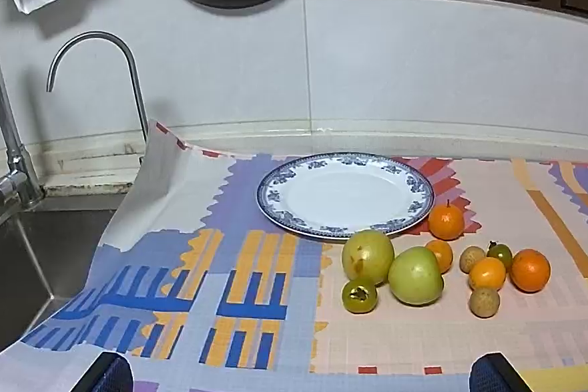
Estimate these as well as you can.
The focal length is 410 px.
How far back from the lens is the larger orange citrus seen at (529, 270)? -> 33.4 centimetres
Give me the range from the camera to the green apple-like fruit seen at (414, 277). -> 32.7 centimetres
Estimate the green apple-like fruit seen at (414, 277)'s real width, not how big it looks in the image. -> 4.8 centimetres
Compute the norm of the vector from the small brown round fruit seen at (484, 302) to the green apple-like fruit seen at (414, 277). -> 6.6 centimetres
